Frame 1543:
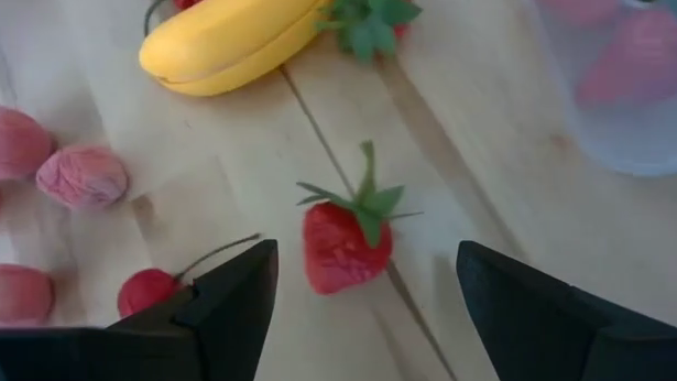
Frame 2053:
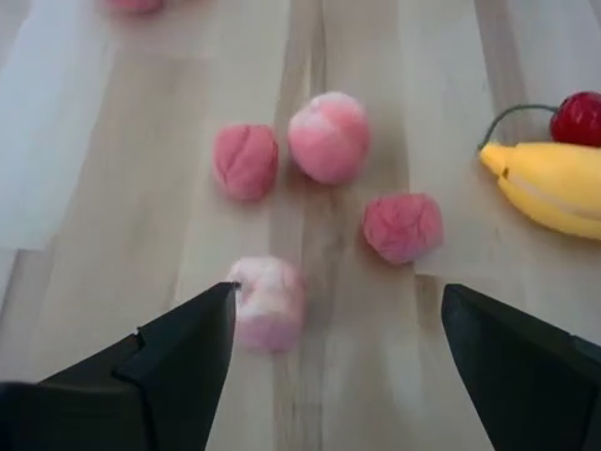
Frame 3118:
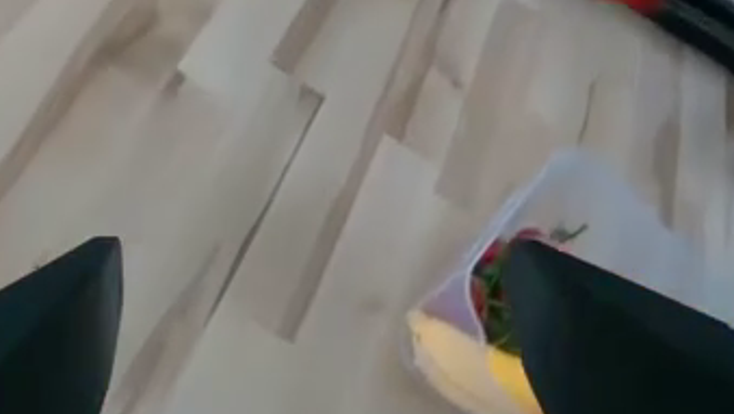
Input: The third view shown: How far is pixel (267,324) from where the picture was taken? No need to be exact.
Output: 36 centimetres.
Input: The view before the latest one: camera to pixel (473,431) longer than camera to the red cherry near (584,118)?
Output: No.
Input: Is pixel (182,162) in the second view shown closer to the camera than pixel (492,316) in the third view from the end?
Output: No.
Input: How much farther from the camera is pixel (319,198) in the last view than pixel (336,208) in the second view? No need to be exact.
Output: 25 centimetres.
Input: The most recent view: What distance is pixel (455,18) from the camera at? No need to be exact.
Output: 54 centimetres.
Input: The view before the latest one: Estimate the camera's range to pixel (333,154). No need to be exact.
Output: 15 centimetres.
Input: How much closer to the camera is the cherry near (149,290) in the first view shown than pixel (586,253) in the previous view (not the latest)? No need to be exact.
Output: 4 centimetres.
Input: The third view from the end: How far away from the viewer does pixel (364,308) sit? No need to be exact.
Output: 13 centimetres.
